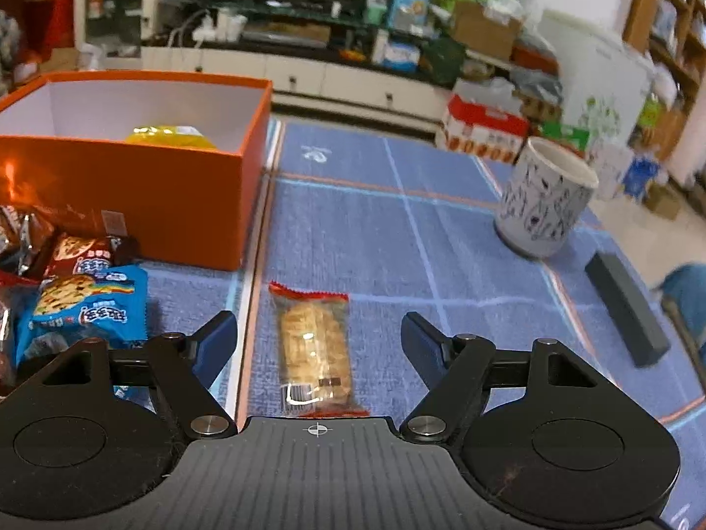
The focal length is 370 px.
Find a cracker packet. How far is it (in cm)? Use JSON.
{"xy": [315, 375], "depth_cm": 20.4}
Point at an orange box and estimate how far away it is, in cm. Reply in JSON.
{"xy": [49, 148], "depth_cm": 20.9}
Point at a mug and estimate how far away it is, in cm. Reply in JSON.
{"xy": [551, 185], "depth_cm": 31.0}
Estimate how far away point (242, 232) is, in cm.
27.2
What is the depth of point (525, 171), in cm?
33.7
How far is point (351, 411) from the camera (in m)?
0.195
